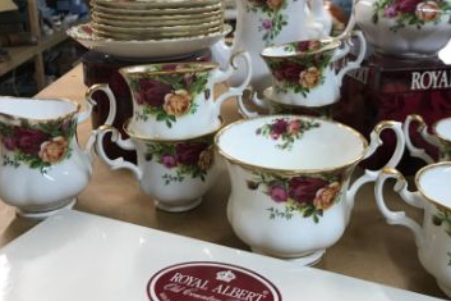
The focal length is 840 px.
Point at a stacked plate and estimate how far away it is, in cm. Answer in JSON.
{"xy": [155, 17], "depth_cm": 81.6}
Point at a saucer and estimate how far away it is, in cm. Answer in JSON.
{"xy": [145, 45], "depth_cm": 80.3}
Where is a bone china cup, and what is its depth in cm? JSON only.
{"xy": [295, 181], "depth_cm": 63.8}
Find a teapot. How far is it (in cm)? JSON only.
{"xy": [274, 7], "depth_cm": 88.9}
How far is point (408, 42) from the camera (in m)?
0.821
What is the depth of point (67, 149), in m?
0.718
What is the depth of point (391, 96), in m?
0.792
